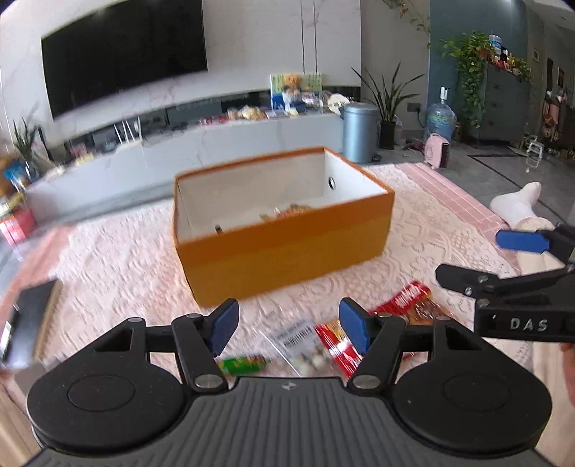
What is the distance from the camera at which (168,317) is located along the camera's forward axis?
329mm

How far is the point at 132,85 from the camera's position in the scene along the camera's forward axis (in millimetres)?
1285

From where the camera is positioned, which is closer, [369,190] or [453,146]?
[369,190]

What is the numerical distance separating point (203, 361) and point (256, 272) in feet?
0.857

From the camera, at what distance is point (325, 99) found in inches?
68.41

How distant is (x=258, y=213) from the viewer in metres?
0.510

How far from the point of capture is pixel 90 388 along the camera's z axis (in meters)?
0.047

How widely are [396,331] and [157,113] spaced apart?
197.0 centimetres

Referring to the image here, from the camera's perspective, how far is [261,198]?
50.6 cm

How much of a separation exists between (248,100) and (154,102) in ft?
2.225

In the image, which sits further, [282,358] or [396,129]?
[396,129]

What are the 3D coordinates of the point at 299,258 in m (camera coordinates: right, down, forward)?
(0.012, 0.022, 0.342)

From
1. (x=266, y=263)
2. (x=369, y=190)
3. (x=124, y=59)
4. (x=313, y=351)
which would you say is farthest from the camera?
(x=124, y=59)

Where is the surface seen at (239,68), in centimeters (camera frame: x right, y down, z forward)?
(-34.6, -117.6, 153.0)

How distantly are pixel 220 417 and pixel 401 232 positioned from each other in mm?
466

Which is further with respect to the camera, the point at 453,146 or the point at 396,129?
the point at 453,146

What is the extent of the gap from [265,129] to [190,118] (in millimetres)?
584

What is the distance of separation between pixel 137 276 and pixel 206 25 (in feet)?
5.675

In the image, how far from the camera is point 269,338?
0.943 ft

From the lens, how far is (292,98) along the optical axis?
1648mm

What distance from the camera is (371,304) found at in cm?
33.6

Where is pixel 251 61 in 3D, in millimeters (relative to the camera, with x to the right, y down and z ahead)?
(-268, -1222, 1523)

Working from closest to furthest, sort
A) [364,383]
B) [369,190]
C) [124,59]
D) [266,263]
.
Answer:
1. [364,383]
2. [266,263]
3. [369,190]
4. [124,59]
